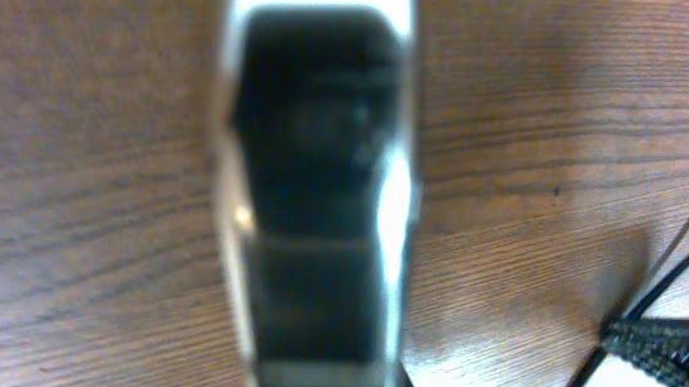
Input: I'd like the distance from the camera to the spot at (246, 376).
Output: 11.9 cm.
Input: Compute the norm of the vector from the spot at (90, 111) to the spot at (414, 42).
Output: 8.1 cm.
Input: Depth to the spot at (90, 111), please.
Output: 8.7 cm.
Input: Camera-to-spot at (414, 42) range?
Output: 11.3 cm.
Input: Of the spot at (623, 257) and the spot at (157, 165), which one is farther from the camera?
Output: The spot at (623, 257).
